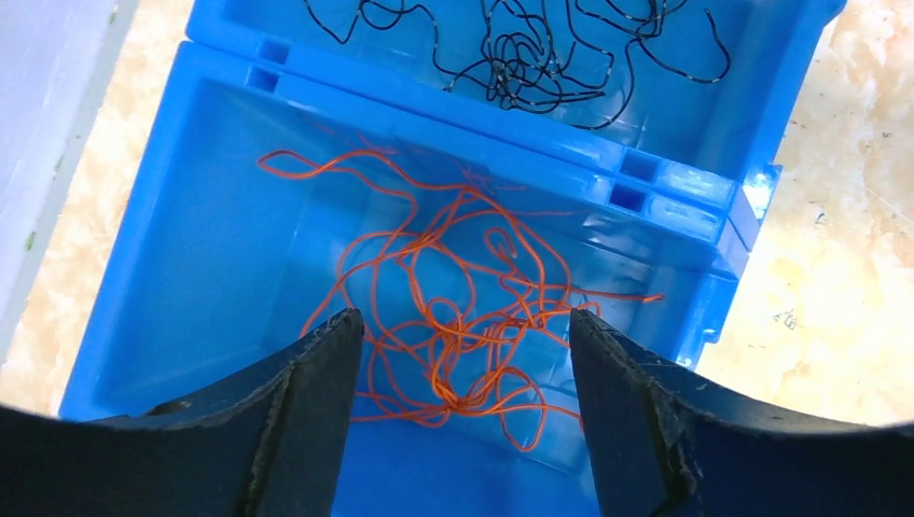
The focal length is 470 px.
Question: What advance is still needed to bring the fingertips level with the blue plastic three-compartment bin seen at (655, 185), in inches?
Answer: 1.3 in.

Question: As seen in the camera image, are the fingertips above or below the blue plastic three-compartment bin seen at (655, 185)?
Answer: Below.

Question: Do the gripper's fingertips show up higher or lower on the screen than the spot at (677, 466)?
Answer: Higher.

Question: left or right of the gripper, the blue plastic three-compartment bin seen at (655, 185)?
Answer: Right.

